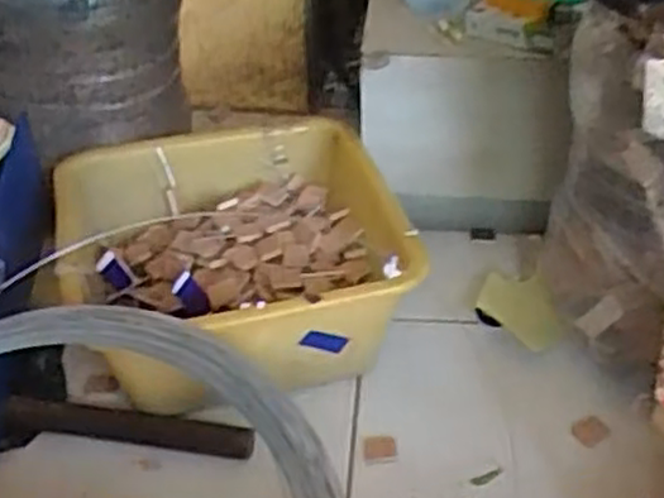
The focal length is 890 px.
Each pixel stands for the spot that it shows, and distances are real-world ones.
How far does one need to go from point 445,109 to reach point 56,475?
46.0 cm

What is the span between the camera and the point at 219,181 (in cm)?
85.2

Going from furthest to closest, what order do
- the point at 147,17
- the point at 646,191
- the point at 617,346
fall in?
the point at 147,17 → the point at 617,346 → the point at 646,191

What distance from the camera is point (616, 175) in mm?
643

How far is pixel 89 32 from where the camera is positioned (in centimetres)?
75.3

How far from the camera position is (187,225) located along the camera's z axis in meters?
0.795

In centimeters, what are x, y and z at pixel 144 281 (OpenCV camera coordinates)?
(-16.1, 2.8, 77.0)

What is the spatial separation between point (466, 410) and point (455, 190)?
9.48 inches

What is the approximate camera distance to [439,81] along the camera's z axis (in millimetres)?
802

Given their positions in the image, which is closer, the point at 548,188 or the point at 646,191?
the point at 646,191

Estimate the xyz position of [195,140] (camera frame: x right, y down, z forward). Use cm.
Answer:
(-12.5, -10.0, 82.1)

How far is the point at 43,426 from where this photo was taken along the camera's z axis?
27.81 inches

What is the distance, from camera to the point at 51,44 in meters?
0.736

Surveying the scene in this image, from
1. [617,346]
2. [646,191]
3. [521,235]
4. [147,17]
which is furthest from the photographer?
[521,235]

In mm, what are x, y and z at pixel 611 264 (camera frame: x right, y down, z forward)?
(218, 12, 681)

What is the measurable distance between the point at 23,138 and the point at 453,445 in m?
0.451

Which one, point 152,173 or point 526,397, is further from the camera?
point 152,173

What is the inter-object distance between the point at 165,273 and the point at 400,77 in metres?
0.275

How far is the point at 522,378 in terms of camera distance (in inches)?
29.14

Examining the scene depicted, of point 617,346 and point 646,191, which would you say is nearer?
point 646,191

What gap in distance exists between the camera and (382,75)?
31.90 inches

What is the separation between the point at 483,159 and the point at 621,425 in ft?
0.937

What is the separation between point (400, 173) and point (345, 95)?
11.22 inches
